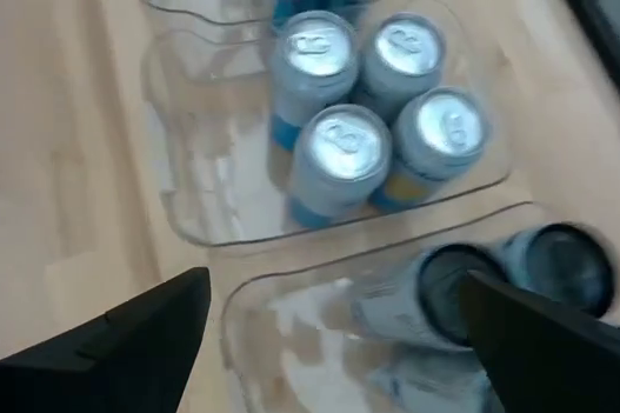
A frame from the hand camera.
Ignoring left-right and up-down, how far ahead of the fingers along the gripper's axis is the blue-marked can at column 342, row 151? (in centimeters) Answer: Something like 15.2cm.
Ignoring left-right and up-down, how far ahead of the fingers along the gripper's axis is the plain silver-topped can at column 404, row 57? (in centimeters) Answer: Something like 20.1cm.
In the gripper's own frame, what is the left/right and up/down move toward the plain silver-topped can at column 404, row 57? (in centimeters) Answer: Shift 6.4cm to the right and 6.6cm up.
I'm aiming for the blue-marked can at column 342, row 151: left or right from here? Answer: It's right for the blue-marked can at column 342, row 151.
